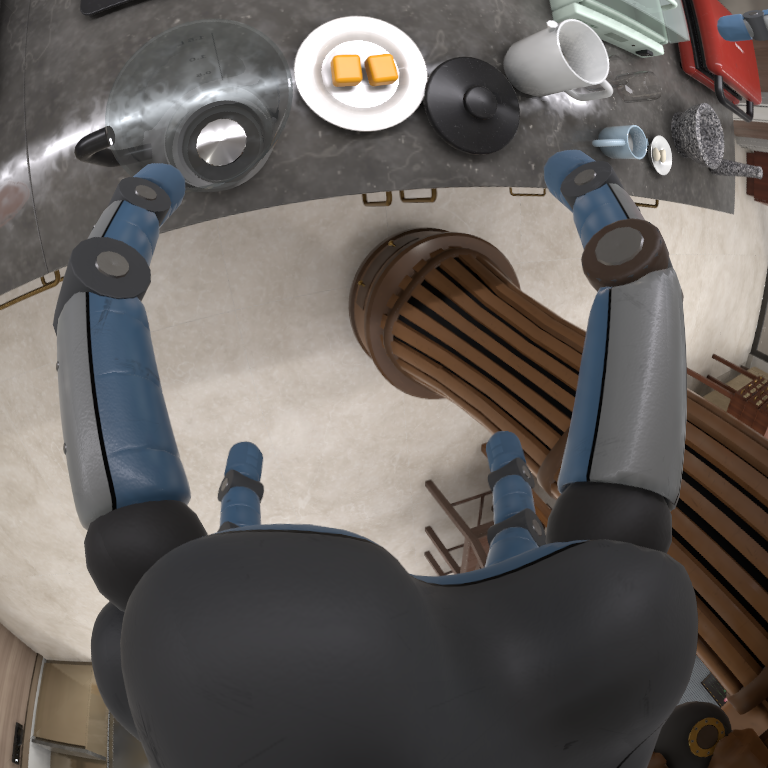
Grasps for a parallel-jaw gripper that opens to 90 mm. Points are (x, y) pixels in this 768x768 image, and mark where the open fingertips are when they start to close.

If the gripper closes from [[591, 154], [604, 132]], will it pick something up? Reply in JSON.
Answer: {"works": false, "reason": "slips"}

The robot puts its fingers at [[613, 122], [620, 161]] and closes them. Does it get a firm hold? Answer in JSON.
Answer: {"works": true}

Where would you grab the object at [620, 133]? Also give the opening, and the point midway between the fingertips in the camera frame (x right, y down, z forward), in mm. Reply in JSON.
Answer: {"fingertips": [[598, 129], [626, 163]], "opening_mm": 88, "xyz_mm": [378, -391, 462]}

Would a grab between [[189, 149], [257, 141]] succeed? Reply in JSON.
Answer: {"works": true}

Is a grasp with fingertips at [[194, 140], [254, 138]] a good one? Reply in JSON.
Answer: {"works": true}

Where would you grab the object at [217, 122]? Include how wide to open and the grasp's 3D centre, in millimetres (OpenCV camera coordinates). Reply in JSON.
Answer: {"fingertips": [[194, 162], [252, 127]], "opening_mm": 80, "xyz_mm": [-189, -281, 358]}

